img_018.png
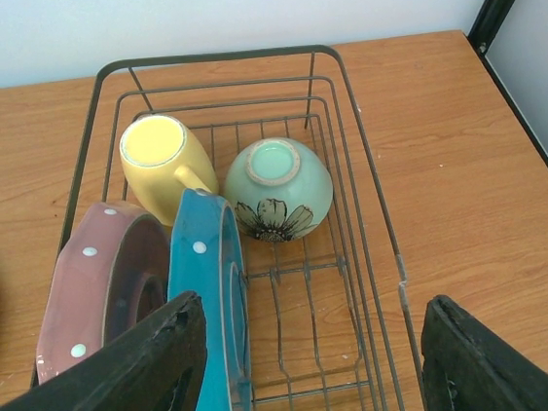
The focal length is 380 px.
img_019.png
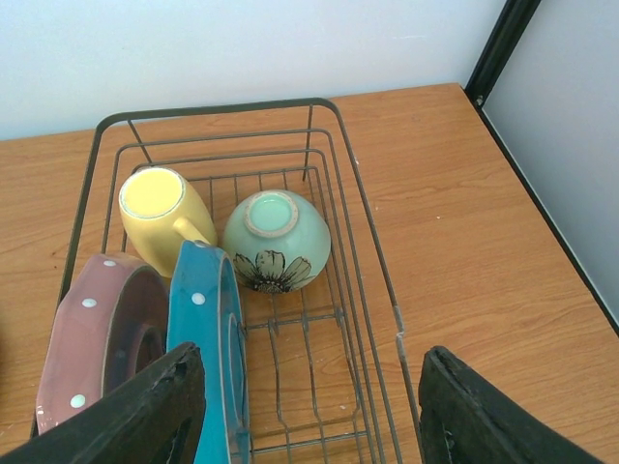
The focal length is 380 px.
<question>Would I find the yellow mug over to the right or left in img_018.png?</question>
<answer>left</answer>
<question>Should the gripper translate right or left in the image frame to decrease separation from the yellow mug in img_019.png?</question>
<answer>left</answer>
